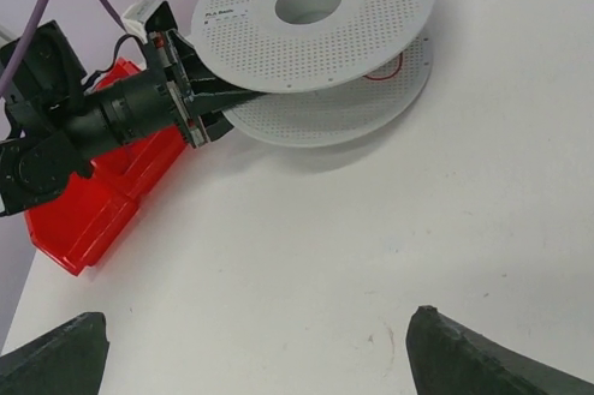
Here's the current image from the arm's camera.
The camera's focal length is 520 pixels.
fingertip-to-white spool seen at x=300, y=25 lateral offset: 33mm right
the white spool seen at x=300, y=25 offset from the jaw tips along pointing direction: 329mm
